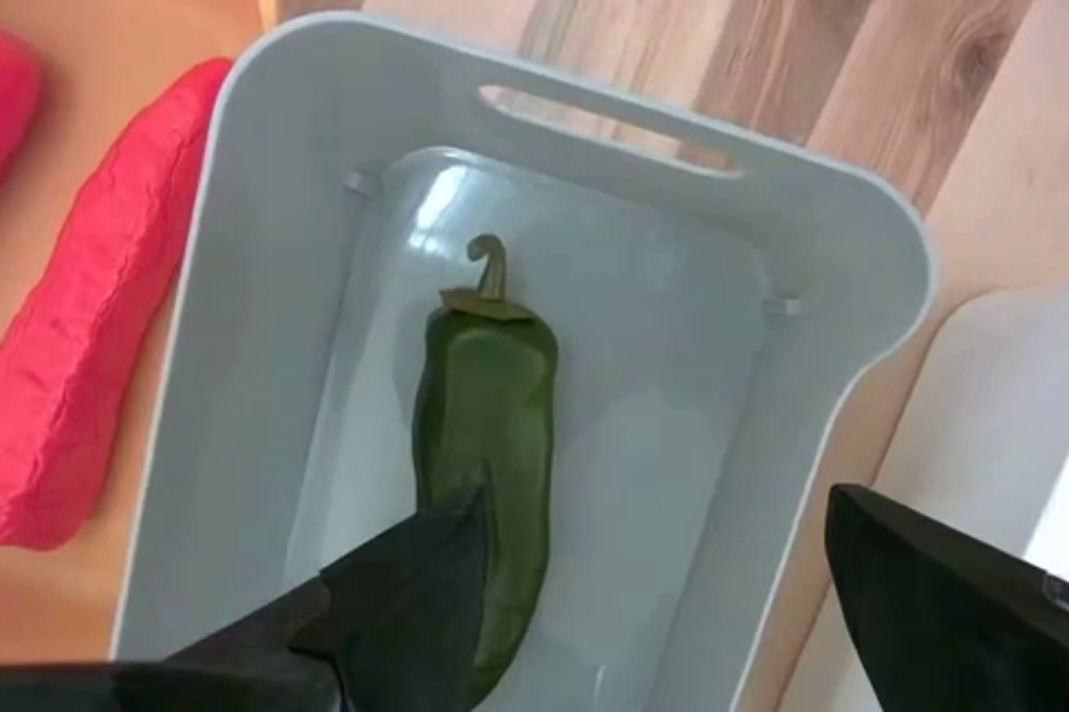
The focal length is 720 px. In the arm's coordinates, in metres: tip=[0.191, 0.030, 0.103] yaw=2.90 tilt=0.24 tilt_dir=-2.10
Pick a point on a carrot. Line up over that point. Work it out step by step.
Carrot: pixel (1, 488)
Where the gripper would land: (603, 416)
Error right in the image: about -0.157 m
Error up in the image: about -0.012 m
Image right, in the arm's axes = (cos(yaw), sin(yaw)) = (cos(2.90), sin(2.90)) = (-0.971, 0.239)
Image up, in the arm's axes = (-sin(yaw), cos(yaw)) = (-0.239, -0.971)
Move = error right * image right + error up * image up = -0.157 * (-0.971, 0.239) + (-0.012) * (-0.239, -0.971) = (0.155, -0.026) m
Target = tip + move = (0.191, 0.030) + (0.155, -0.026) = (0.346, 0.004) m
Length of the move = sqrt(0.155^2 + (-0.026)^2) = 0.157 m
Lined up to begin with (within 0.02 m)? 0.157 >= 0.02, so no
